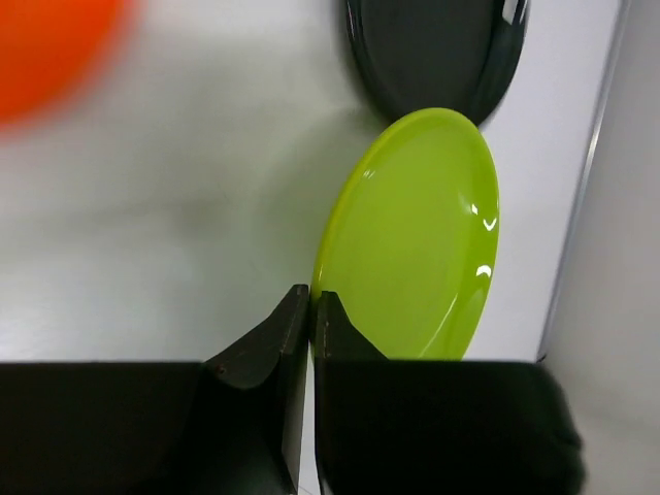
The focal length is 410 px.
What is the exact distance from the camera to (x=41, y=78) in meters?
0.136

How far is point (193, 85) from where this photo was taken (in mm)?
173

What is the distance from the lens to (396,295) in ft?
0.647

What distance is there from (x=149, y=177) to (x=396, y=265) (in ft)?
0.383

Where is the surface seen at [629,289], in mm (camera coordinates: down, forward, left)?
(46, 482, -361)

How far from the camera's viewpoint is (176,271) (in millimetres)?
190

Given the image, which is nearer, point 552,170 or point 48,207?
point 48,207

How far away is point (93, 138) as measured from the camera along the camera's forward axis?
0.156 metres

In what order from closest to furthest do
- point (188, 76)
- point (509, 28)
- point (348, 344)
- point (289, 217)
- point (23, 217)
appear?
point (348, 344), point (23, 217), point (188, 76), point (289, 217), point (509, 28)

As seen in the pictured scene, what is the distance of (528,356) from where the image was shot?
18.96 inches

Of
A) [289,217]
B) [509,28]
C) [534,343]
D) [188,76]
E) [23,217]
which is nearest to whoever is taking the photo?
[23,217]

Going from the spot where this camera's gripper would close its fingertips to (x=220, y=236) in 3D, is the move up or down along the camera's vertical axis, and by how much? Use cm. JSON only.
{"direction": "up", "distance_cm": 2.4}

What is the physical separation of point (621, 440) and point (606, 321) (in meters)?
0.155

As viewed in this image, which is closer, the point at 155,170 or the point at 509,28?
the point at 155,170

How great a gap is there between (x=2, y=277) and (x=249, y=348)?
12.1 cm

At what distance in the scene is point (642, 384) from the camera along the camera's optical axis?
1.590ft

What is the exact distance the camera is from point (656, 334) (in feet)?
1.534

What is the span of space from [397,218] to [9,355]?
0.169 m

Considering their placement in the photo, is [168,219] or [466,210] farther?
[466,210]

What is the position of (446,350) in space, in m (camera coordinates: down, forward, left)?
(0.057, 0.234, -0.067)

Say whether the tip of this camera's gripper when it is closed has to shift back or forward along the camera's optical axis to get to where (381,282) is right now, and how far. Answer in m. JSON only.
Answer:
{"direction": "forward", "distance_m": 0.037}

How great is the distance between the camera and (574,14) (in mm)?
346

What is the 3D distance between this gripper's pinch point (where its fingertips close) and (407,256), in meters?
0.066

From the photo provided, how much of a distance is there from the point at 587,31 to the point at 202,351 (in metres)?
0.422

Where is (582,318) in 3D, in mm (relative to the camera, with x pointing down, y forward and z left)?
(88, 529, -332)

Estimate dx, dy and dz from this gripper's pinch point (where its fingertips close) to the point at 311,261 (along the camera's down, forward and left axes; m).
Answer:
(-0.011, 0.089, 0.005)

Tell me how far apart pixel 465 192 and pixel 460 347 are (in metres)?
0.090
